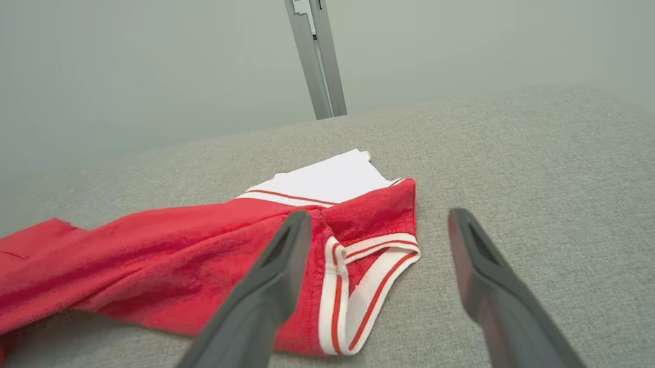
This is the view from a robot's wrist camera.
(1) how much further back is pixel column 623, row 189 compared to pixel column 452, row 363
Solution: 7.4 cm
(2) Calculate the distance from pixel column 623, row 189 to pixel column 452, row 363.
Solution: 21.4 cm
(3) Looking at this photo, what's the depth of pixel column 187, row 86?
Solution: 79.2 cm
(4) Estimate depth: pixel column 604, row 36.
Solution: 67.0 cm
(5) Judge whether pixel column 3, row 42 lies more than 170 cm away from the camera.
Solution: no
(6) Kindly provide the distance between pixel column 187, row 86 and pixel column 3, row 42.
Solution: 37.8 cm
